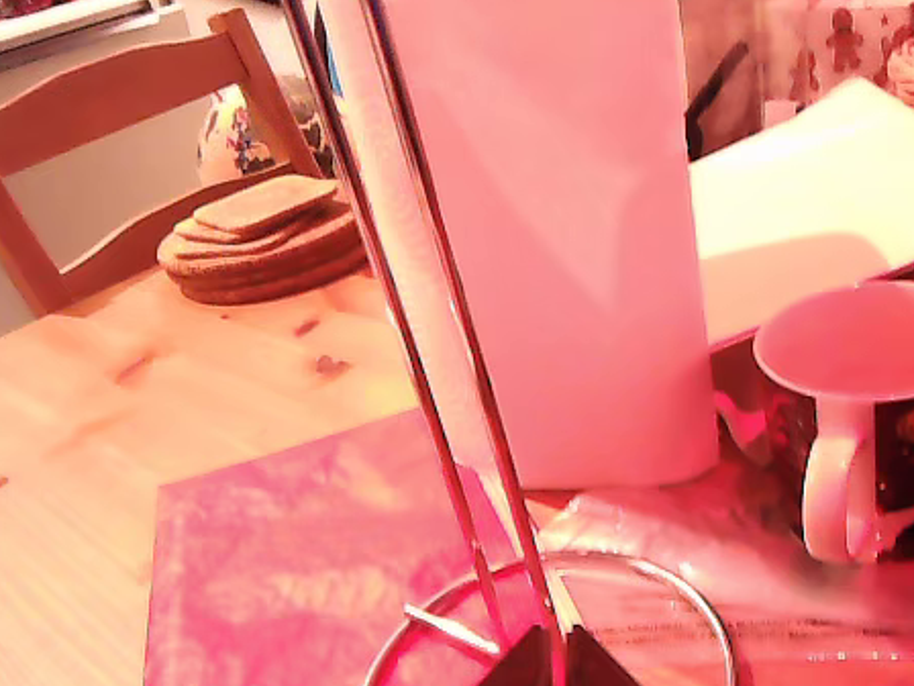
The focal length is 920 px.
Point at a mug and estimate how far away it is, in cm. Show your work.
Position in the image: (880, 368)
Edge pixels: (867, 282), (908, 530)
Span in the image = √((908 − 867)² + (530 − 282)²) = 251 px
True span ≈ 9.8 cm
Distance = focal length × true span / span in the image = 920 × 9.8 / 251 = 35.9 cm
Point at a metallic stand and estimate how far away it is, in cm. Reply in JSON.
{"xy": [431, 617], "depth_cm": 36.8}
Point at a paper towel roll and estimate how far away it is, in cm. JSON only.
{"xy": [543, 68], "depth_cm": 30.7}
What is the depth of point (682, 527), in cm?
38.8
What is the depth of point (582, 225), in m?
0.341
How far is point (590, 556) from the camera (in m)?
0.385
